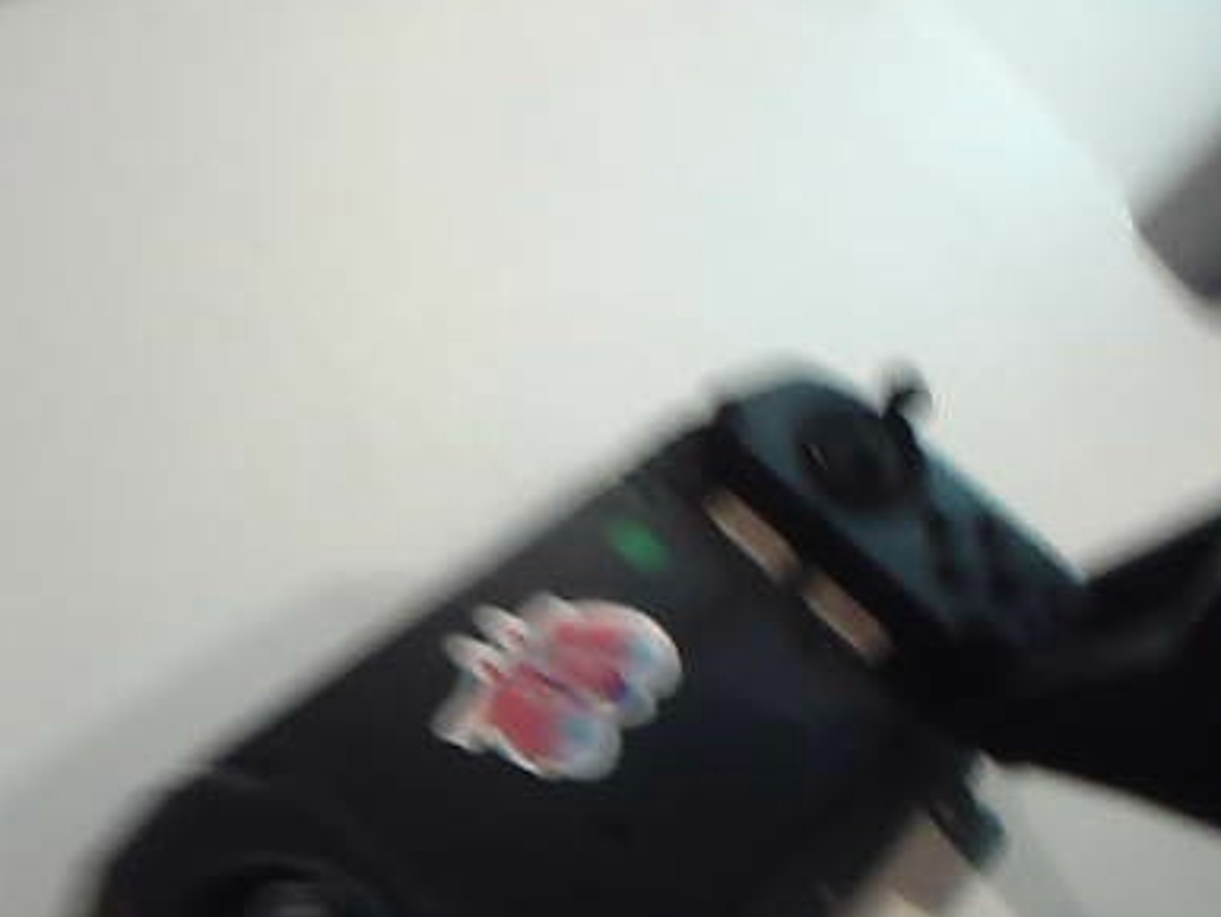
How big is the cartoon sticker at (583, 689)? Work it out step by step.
Actual size ≈ 3.8 cm
Opposite edges: (460, 671), (657, 701)
Apparent size = sqrt((657 - 460)^2 + (701 - 671)^2) = 199 px
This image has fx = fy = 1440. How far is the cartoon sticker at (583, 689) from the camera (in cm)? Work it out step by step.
Distance = focal length * actual size / apparent size = 1440 * 3.8 / 199 = 27.5 cm
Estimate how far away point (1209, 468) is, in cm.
44.2
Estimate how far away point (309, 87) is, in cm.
34.6
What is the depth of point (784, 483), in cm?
30.0
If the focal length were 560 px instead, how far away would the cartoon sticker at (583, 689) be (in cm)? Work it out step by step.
Distance = focal length * actual size / apparent size = 560 * 3.8 / 199 = 10.7 cm
